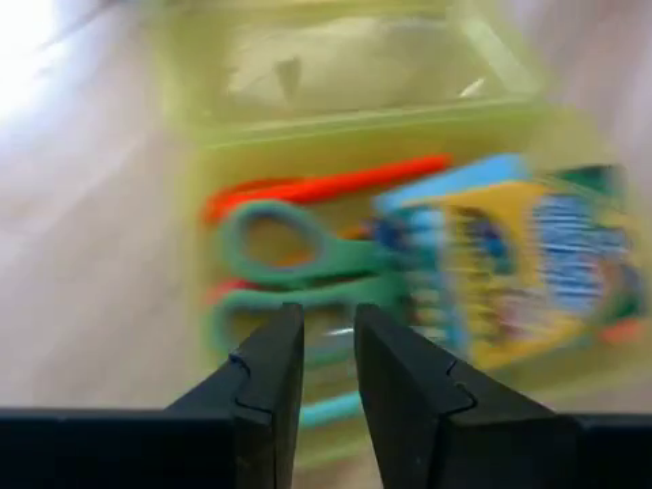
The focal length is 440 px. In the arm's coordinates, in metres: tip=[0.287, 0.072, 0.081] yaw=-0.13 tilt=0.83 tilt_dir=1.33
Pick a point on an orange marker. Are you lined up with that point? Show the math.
Orange marker: at (334, 185)
Spot straight below the gripper: (293, 392)
Gap right in the image ≈ 0.020 m
Gap up in the image ≈ 0.106 m
Image right, in the arm's axes = (cos(yaw), sin(yaw)) = (cos(-0.13), sin(-0.13)) = (0.992, -0.130)
Image up, in the arm's axes = (-sin(yaw), cos(yaw)) = (0.130, 0.992)
Move = gap right * image right + gap up * image up = 0.020 * (0.992, -0.130) + 0.106 * (0.130, 0.992) = (0.034, 0.103) m
New position = tip + move = (0.287, 0.072) + (0.034, 0.103) = (0.321, 0.175) m
Length of the move = sqrt(0.034^2 + 0.103^2) = 0.108 m
Lined up (within 0.02 m)? 0.108 >= 0.02, so no
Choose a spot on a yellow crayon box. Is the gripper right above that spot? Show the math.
Yellow crayon box: at (538, 266)
Spot straight below the gripper: (293, 392)
Gap right in the image ≈ 0.107 m
Gap up in the image ≈ 0.050 m
Image right, in the arm's axes = (cos(yaw), sin(yaw)) = (cos(-0.13), sin(-0.13)) = (0.992, -0.130)
Image up, in the arm's axes = (-sin(yaw), cos(yaw)) = (0.130, 0.992)
Move = gap right * image right + gap up * image up = 0.107 * (0.992, -0.130) + 0.050 * (0.130, 0.992) = (0.113, 0.036) m
New position = tip + move = (0.287, 0.072) + (0.113, 0.036) = (0.400, 0.108) m
Length of the move = sqrt(0.113^2 + 0.036^2) = 0.119 m
Lined up (within 0.02 m)? 0.119 >= 0.02, so no
